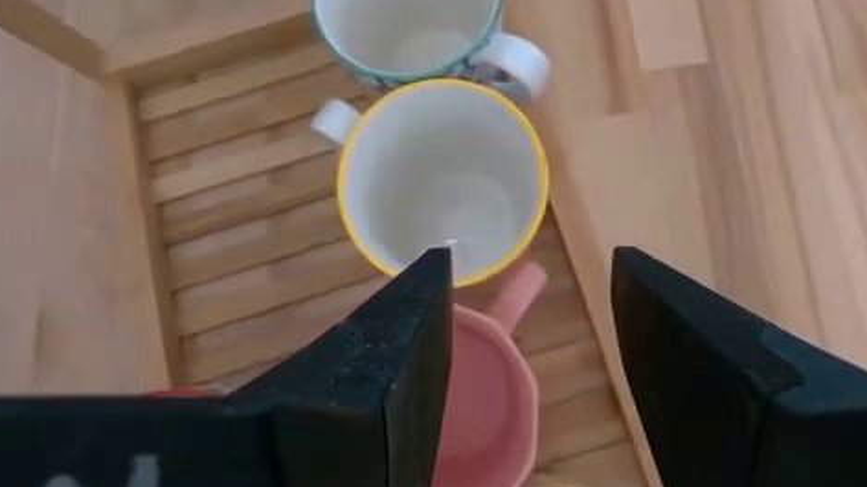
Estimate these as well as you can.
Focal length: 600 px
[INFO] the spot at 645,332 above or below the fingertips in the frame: below
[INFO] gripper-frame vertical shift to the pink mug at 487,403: 16.5 centimetres down
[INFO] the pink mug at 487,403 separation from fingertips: 22.1 centimetres
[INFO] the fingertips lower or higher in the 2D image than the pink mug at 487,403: higher
